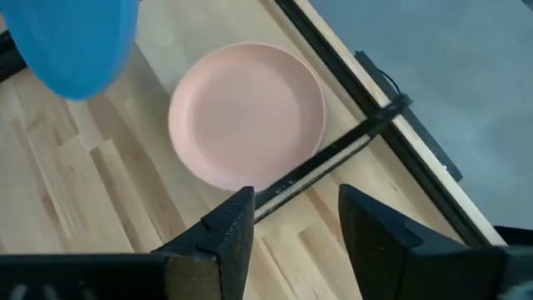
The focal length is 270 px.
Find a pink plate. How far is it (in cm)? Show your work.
Position in the image: (246, 112)
Edge pixels: (180, 160), (310, 70)
Apparent span = sqrt((310 - 180)^2 + (160 - 70)^2) = 158 px
Real span ≈ 19.2 cm
Depth = focal length * real span / apparent span = 270 * 19.2 / 158 = 32.8 cm
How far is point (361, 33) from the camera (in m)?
1.349
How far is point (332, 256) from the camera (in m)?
0.373
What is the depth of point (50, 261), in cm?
3.6
